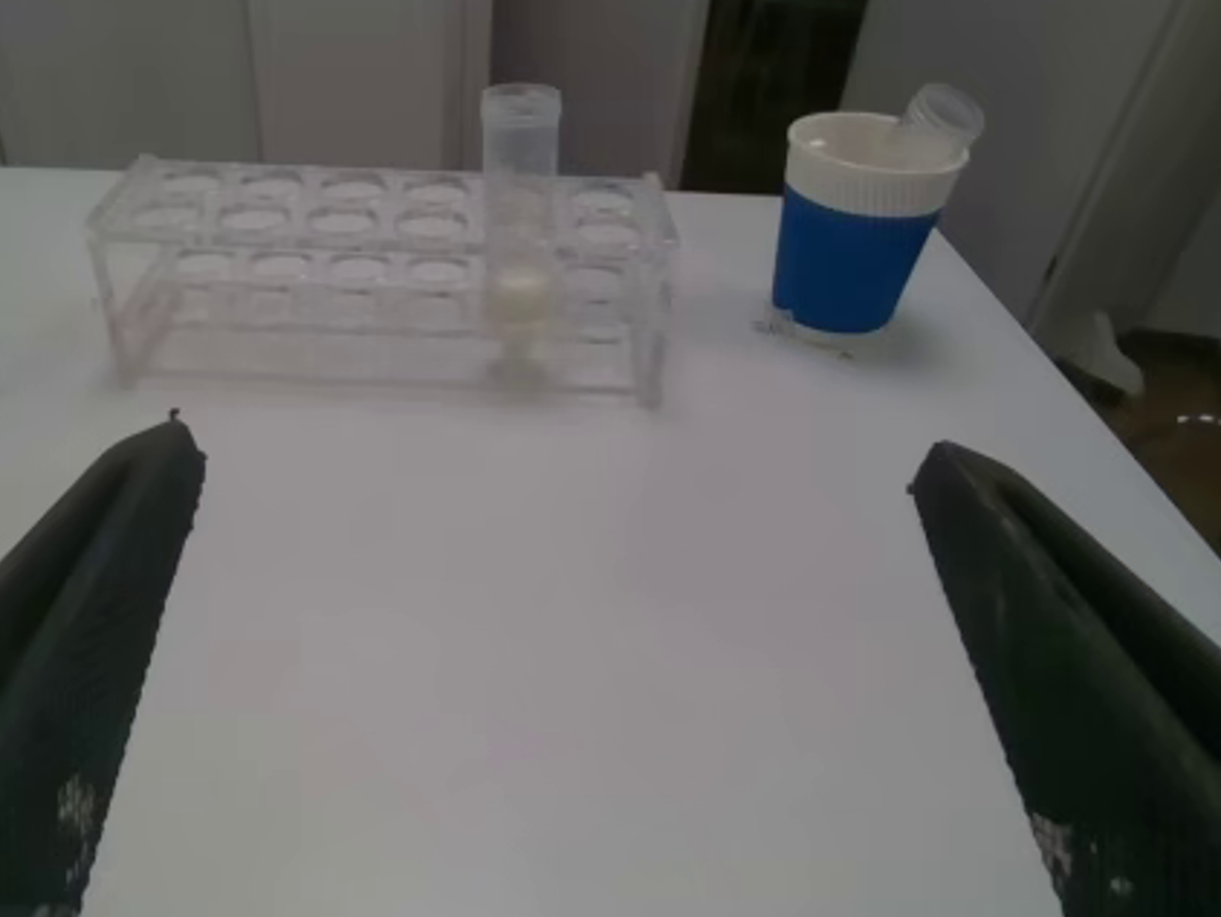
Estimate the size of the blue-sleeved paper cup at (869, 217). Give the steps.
True size ≈ 10.3 cm
Edges: (854, 334), (883, 116)
Size in pixels = √((883 - 854)² + (334 - 116)²) = 220 px
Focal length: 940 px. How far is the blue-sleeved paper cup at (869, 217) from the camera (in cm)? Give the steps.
Distance from the camera = focal length · true size / size in pixels = 940 · 10.3 / 220 = 44.0 cm
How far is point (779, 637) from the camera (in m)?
0.311
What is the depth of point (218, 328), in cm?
41.7
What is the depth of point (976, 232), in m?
1.533
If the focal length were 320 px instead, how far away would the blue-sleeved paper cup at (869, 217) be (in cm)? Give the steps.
Distance from the camera = focal length · true size / size in pixels = 320 · 10.3 / 220 = 15.0 cm
